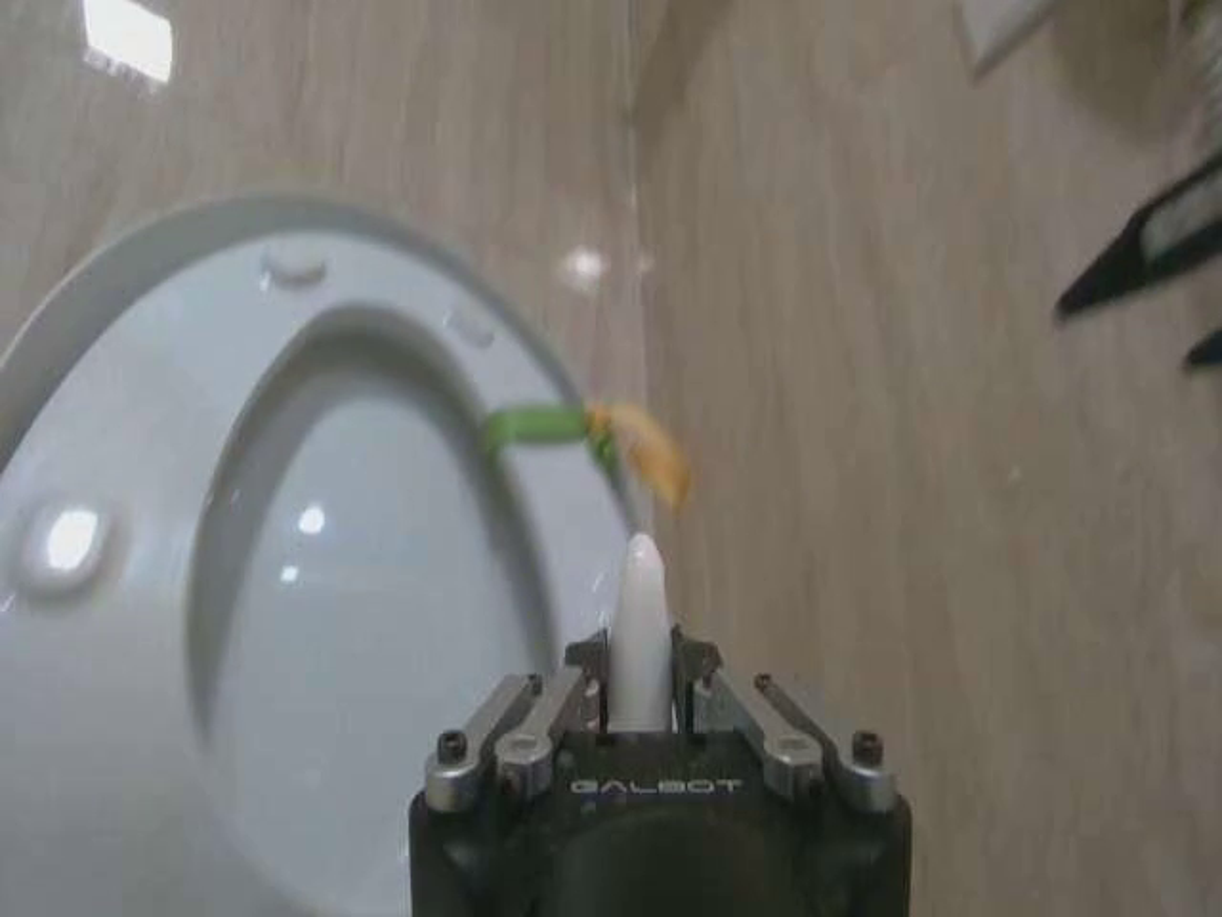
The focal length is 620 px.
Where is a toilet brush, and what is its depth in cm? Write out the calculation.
Location: (640, 629)
Edges: (612, 632), (669, 634)
Size in pixels = sqrt((669 - 612)^2 + (634 - 632)^2) = 57 px
Real size: about 1.8 cm
Distance = focal length * real size / size in pixels = 620 * 1.8 / 57 = 19.6 cm
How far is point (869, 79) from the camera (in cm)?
73.7
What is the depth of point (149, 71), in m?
0.705
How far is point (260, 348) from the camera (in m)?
0.392
